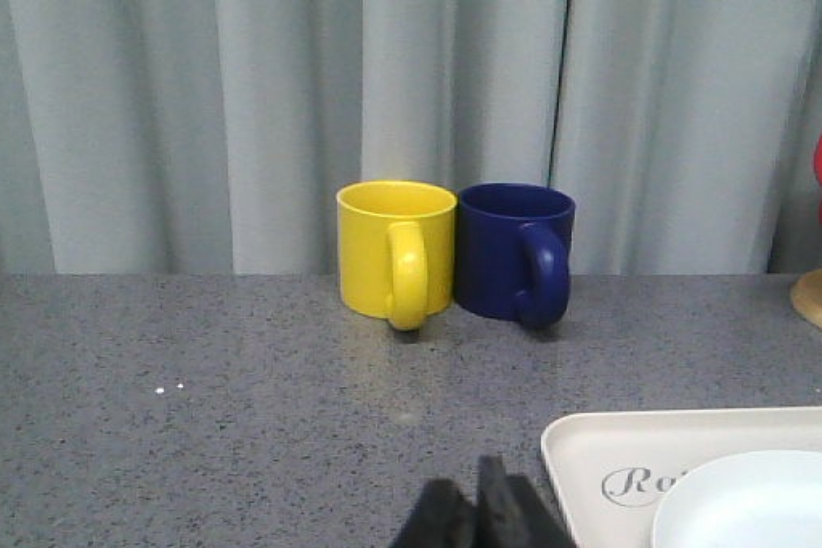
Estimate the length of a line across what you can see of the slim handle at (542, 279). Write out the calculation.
Actual span ≈ 7.1 cm
Opposite edges: (542, 225), (542, 327)
Span in the image = 327 - 225 = 102 px
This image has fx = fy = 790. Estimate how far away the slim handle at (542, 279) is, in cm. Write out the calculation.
Depth = focal length · actual span / span in the image = 790 · 7.1 / 102 = 55.0 cm
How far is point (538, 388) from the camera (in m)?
0.503
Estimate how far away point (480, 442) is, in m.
0.444
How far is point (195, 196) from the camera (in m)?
0.643
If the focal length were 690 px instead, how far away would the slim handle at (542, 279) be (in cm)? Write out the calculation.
Depth = focal length · actual span / span in the image = 690 · 7.1 / 102 = 48.0 cm
